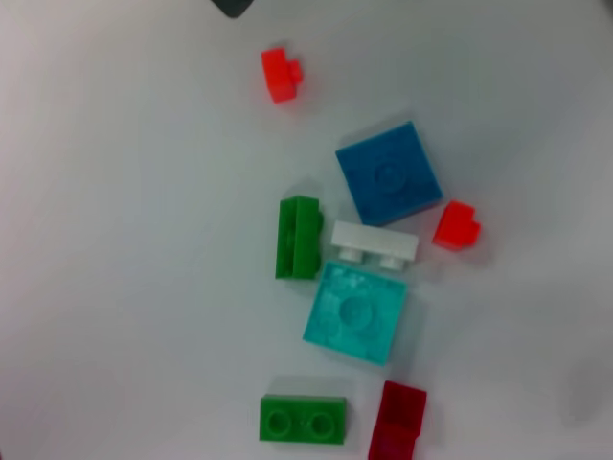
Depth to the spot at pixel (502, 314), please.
21.9 cm

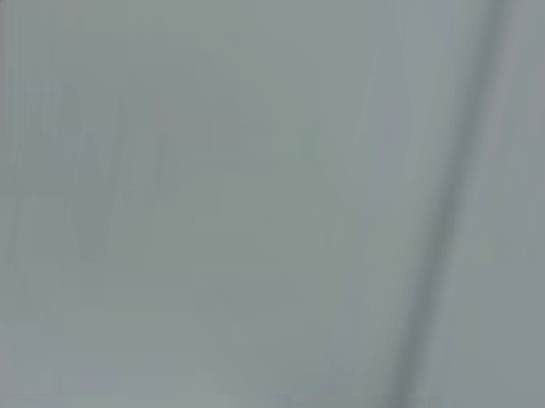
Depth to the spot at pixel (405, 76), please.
73.2 cm

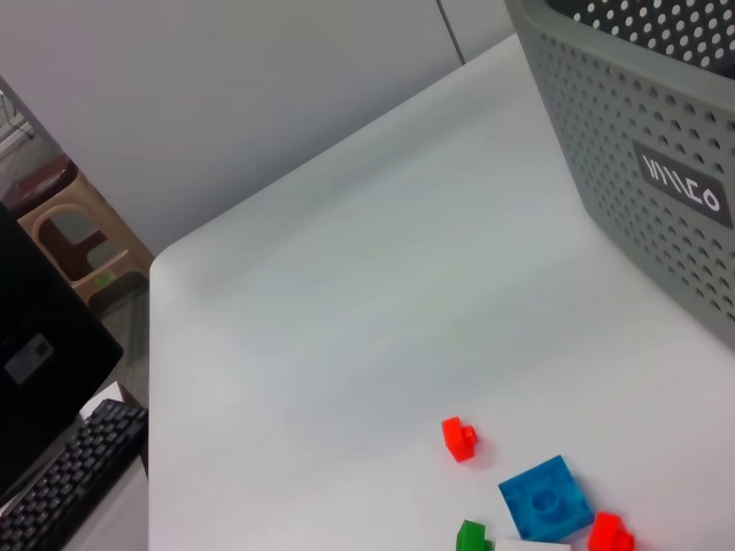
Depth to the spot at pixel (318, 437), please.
40.7 cm

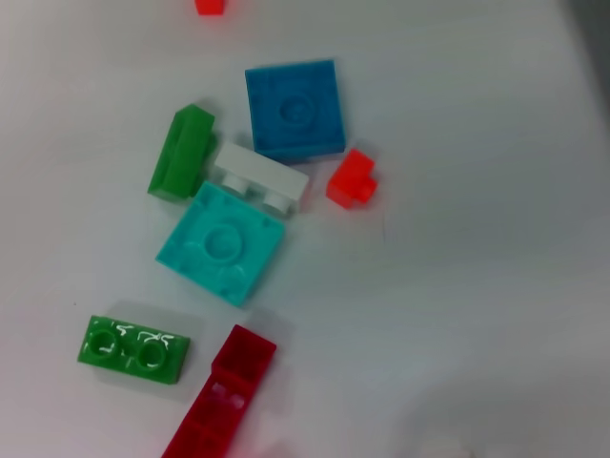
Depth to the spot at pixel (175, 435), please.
17.7 cm

